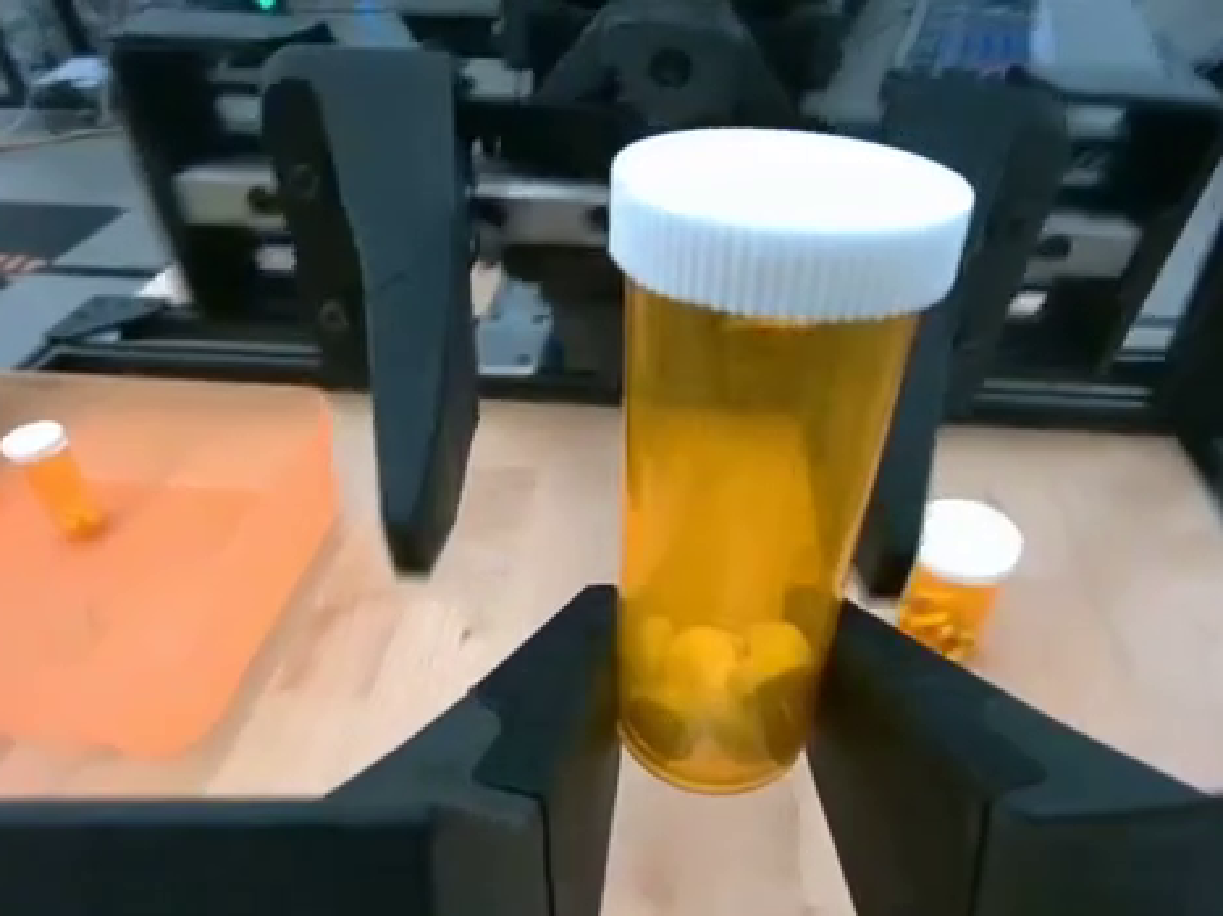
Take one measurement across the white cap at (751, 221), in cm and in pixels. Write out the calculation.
Real span ≈ 2.4 cm
Edge pixels: (611, 209), (963, 241)
Span in pixels = √((963 - 611)² + (241 - 209)²) = 353 px
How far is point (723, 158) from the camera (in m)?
0.063
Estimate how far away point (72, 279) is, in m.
2.519
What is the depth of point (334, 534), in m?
0.451
